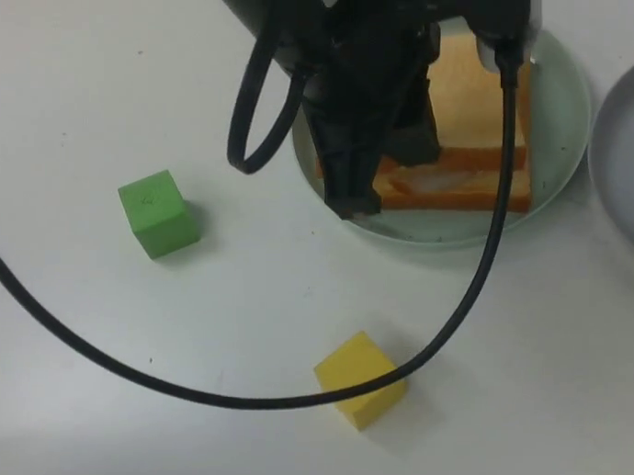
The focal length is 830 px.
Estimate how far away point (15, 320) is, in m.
0.538
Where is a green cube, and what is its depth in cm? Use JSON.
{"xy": [164, 228], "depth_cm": 51.5}
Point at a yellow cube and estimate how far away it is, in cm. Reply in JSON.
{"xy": [356, 364], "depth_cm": 45.6}
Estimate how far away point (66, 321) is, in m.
0.533
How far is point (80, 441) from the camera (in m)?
0.499
